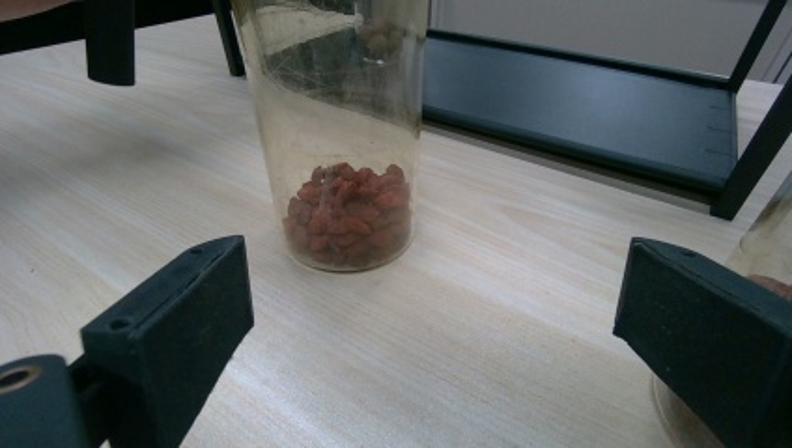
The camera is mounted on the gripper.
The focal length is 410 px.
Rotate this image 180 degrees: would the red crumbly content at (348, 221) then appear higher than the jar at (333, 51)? yes
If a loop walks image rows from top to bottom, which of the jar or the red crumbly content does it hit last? the red crumbly content
